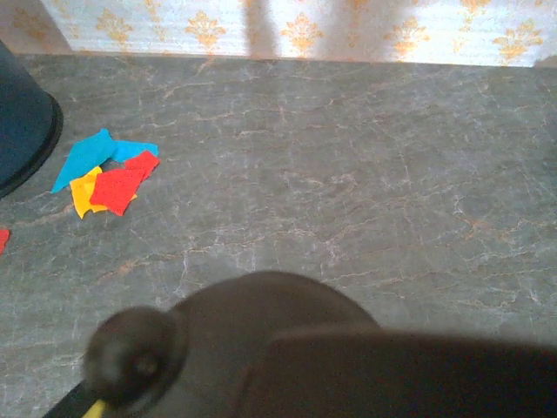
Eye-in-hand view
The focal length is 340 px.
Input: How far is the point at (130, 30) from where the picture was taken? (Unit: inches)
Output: 20.1 in
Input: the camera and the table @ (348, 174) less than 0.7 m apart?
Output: yes
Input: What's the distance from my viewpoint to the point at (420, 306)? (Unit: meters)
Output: 0.307 m
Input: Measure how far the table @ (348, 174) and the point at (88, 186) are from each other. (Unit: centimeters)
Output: 30.2 cm
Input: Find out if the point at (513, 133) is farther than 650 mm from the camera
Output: no
